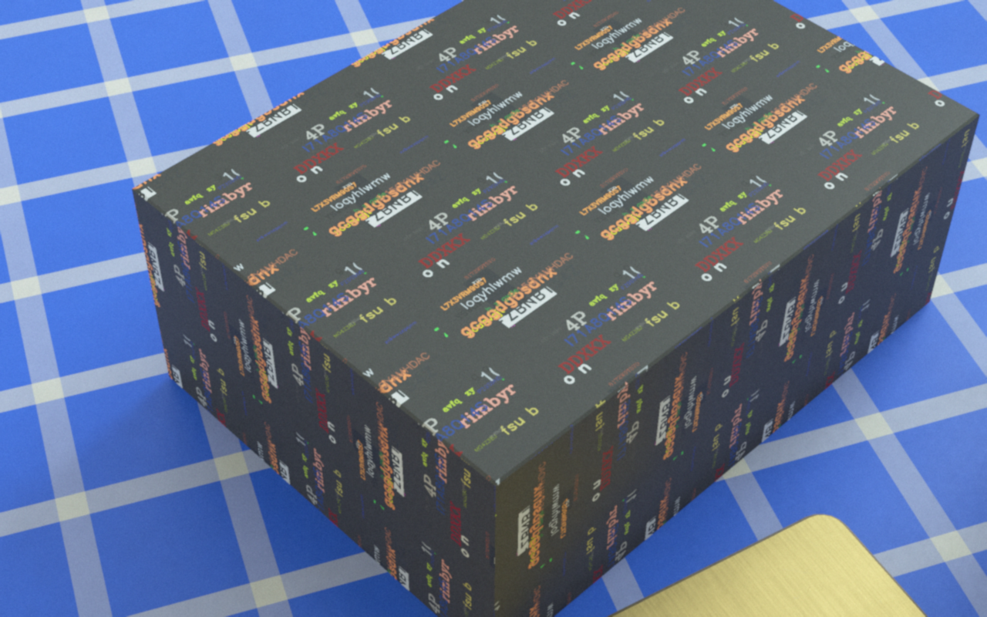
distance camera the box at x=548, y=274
52.2 centimeters

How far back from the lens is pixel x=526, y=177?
55.3 centimeters

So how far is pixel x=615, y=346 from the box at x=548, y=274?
3.5 centimeters

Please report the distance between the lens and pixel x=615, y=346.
50.2 centimeters

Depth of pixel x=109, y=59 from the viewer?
74.3 centimeters

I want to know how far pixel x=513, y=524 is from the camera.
48.7 centimeters

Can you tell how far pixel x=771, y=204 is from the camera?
54.4 centimeters

